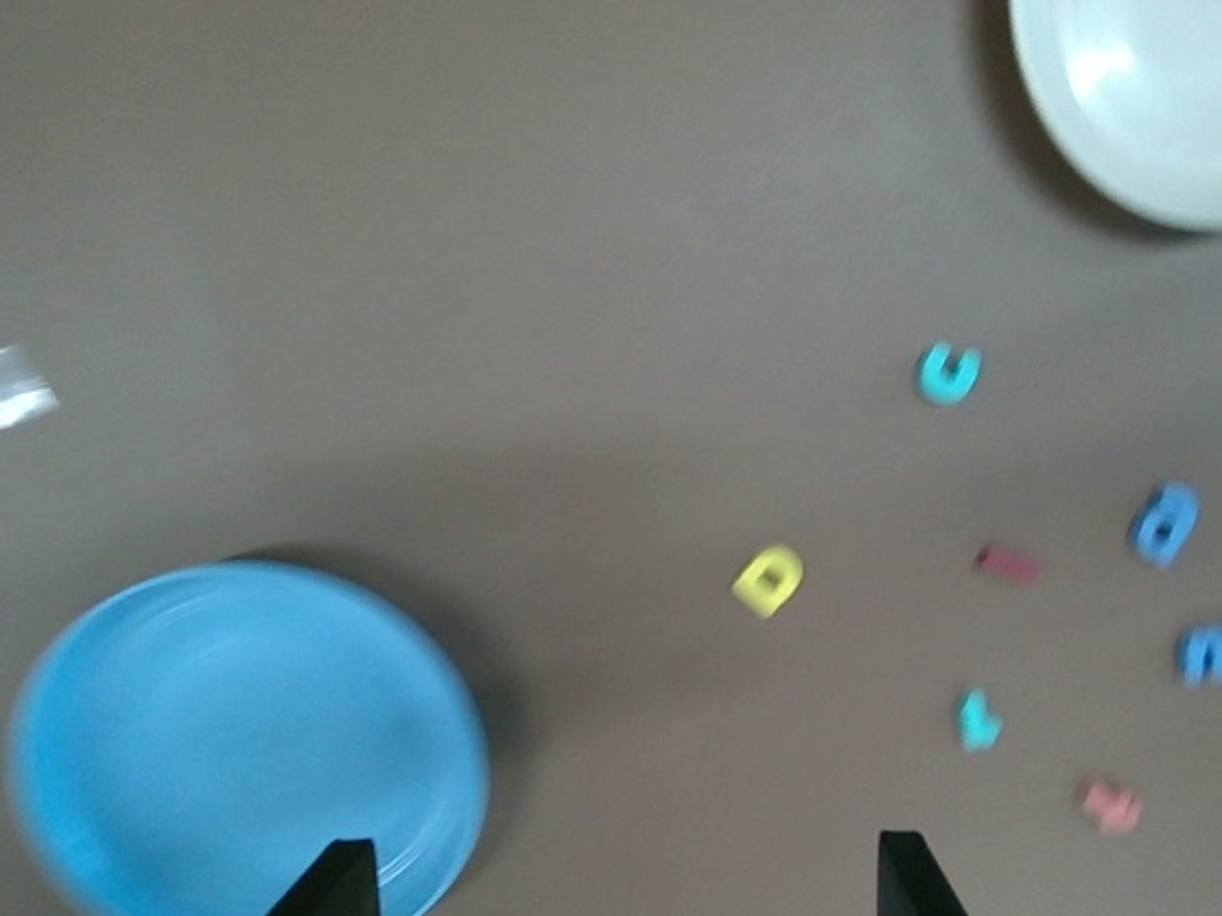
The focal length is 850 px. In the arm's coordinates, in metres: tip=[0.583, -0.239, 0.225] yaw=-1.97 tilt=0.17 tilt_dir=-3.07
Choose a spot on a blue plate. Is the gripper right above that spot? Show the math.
Blue plate: at (239, 715)
Going straight down, the gripper lands at: (623, 549)
Gap right in the image ≈ -0.179 m
Gap up in the image ≈ -0.068 m
Image right, in the arm's axes = (cos(yaw), sin(yaw)) = (cos(-1.97), sin(-1.97)) = (-0.389, -0.921)
Image up, in the arm's axes = (-sin(yaw), cos(yaw)) = (0.921, -0.389)
Move = gap right * image right + gap up * image up = -0.179 * (-0.389, -0.921) + (-0.068) * (0.921, -0.389) = (0.007, 0.191) m
Target = tip + move = (0.583, -0.239) + (0.007, 0.191) = (0.590, -0.048) m
Length of the move = sqrt(0.007^2 + 0.191^2) = 0.191 m
Lined up (within 0.02 m)? 0.191 >= 0.02, so no
